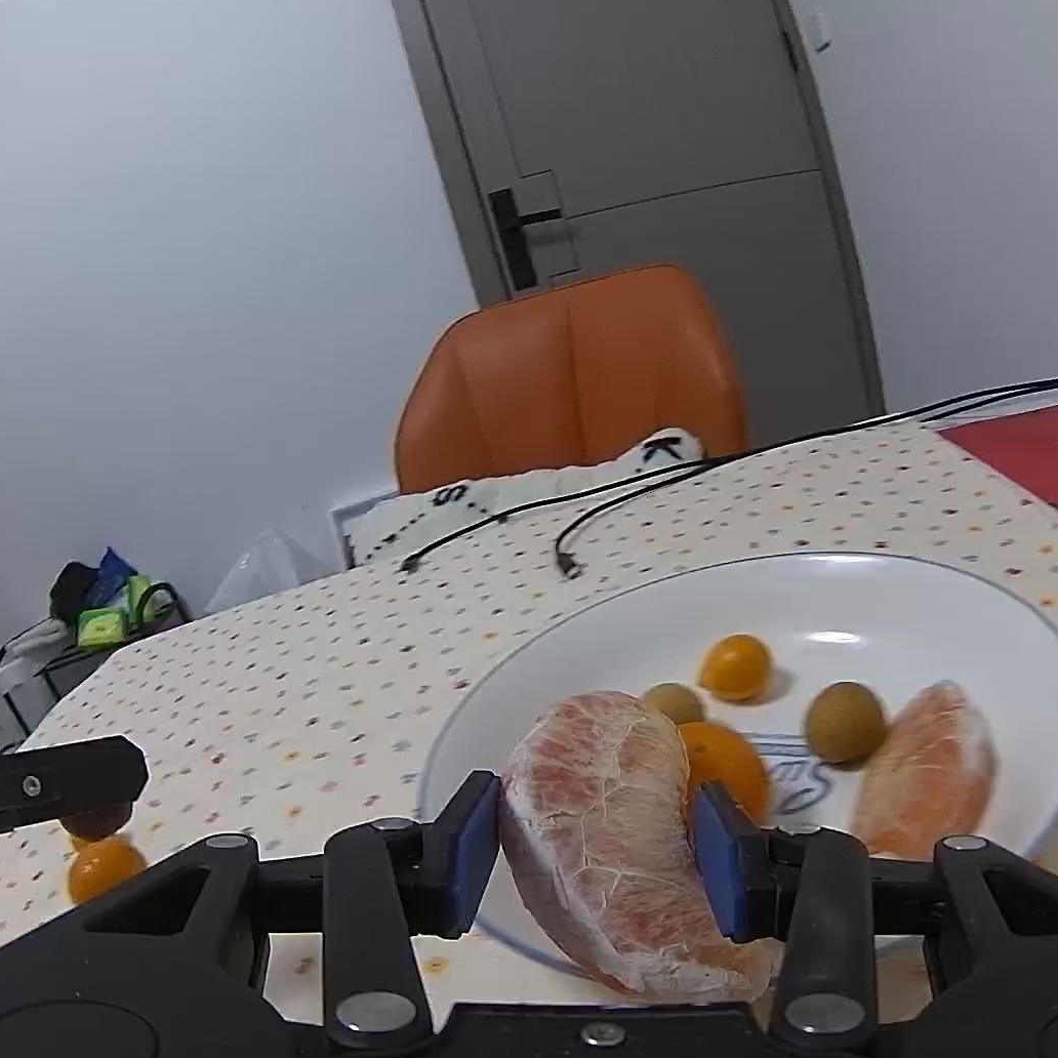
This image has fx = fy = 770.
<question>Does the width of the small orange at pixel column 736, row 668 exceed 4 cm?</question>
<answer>no</answer>
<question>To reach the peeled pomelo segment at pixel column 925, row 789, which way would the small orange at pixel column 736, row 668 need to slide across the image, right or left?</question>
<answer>right</answer>
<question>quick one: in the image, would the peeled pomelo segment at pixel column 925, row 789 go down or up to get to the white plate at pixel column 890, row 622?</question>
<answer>up</answer>
